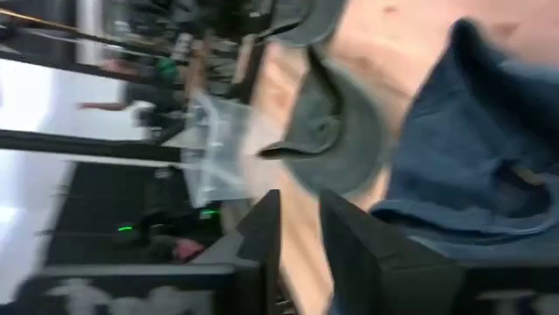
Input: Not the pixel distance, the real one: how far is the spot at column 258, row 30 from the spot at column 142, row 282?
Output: 703 mm
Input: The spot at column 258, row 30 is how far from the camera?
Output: 665 mm
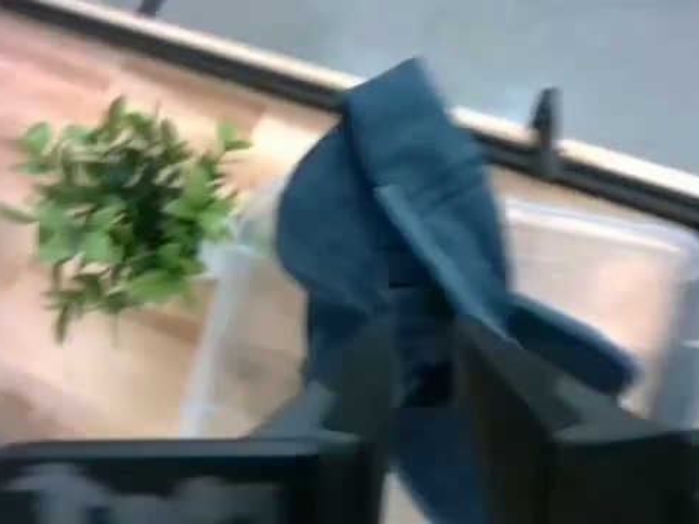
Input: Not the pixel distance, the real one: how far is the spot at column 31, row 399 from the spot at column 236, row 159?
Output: 277 mm
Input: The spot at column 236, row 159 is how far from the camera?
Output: 452 mm
